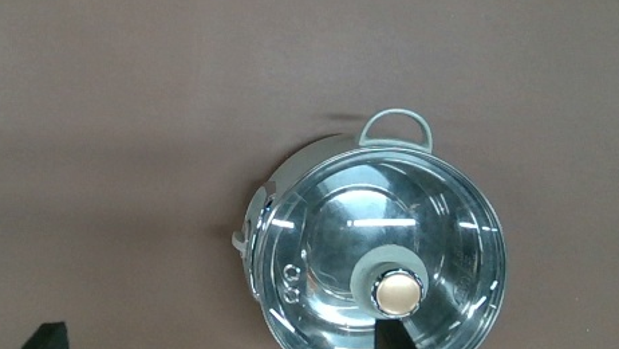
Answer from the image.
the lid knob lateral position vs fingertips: 0.13 m right.
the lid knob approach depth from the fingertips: 0.26 m.
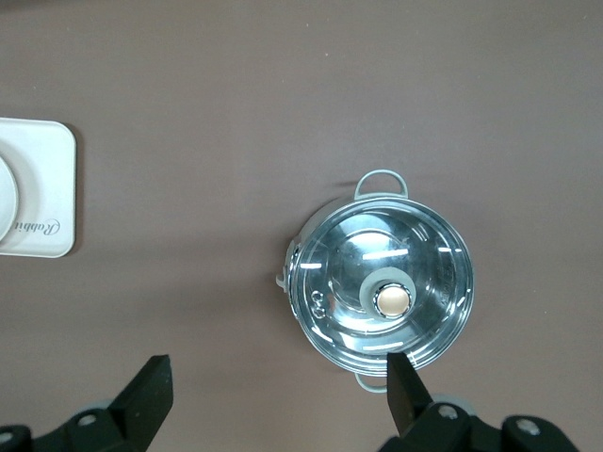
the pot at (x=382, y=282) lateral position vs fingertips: 0.11 m right.
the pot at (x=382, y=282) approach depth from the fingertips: 0.27 m.
